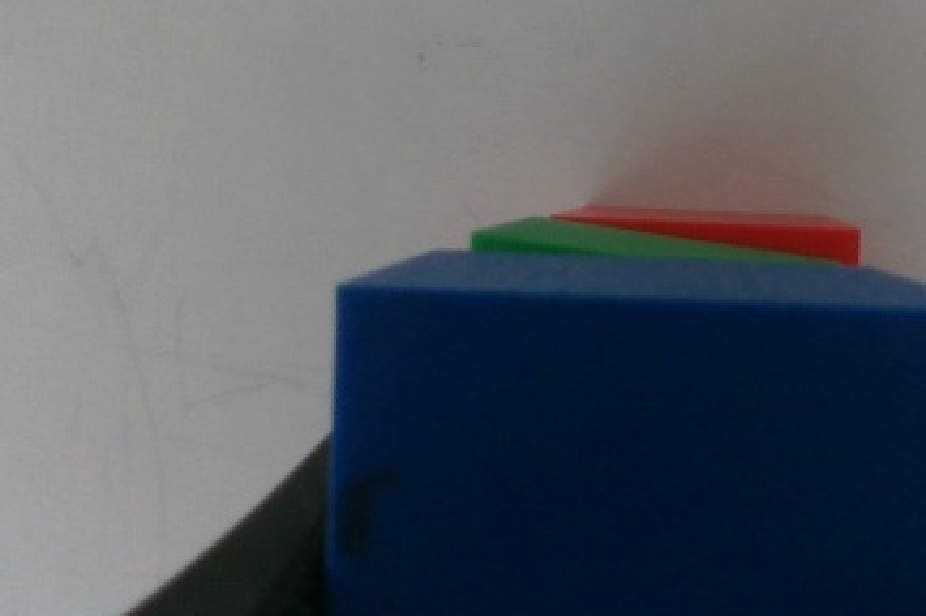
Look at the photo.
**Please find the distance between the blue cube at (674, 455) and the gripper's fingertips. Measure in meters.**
0.027

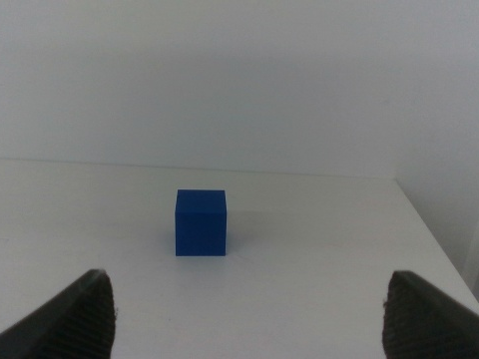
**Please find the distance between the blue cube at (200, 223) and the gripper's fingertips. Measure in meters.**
0.318

